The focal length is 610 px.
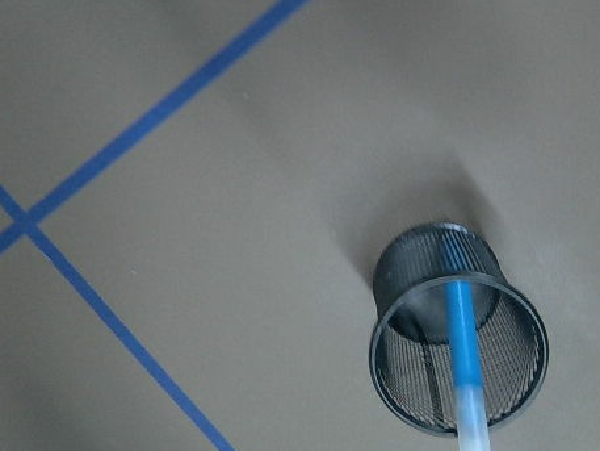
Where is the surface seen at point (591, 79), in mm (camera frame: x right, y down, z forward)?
(176, -88, 357)

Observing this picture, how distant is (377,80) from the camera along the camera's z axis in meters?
0.370

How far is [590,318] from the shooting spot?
1.303ft

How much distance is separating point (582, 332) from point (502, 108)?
16.4 centimetres

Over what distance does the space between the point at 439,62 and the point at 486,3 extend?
0.138ft

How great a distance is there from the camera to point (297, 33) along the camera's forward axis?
1.205ft

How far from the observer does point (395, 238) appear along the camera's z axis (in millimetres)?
394

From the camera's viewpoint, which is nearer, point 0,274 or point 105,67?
point 105,67

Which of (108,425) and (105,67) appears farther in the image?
(108,425)

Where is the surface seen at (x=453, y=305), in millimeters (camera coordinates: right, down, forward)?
(93, 48, 359)

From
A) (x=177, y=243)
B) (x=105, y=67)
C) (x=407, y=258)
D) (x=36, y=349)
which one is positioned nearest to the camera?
(x=407, y=258)

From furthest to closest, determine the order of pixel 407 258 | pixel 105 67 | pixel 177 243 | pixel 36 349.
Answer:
pixel 36 349, pixel 177 243, pixel 105 67, pixel 407 258

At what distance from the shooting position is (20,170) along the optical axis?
407mm

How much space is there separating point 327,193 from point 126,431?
0.235 metres

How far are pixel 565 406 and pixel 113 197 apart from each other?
34.4 centimetres

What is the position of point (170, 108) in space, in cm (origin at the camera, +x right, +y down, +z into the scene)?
(-8.0, -7.2, 38.7)

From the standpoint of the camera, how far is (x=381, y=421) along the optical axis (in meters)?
0.433

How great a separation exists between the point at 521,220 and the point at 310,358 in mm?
172

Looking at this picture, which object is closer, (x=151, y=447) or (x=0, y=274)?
(x=0, y=274)

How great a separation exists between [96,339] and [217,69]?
207 millimetres

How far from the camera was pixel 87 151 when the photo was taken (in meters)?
0.399

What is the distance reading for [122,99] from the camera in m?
0.388

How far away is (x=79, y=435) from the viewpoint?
45.9cm
